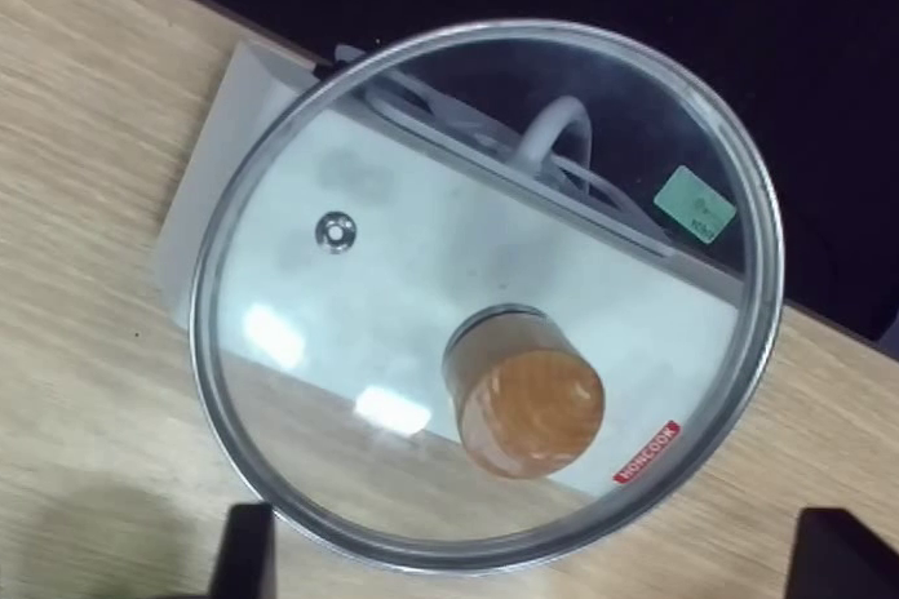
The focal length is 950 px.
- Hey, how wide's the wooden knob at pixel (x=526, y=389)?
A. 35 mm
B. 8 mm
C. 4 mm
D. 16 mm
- A
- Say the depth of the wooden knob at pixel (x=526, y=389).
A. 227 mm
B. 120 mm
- A
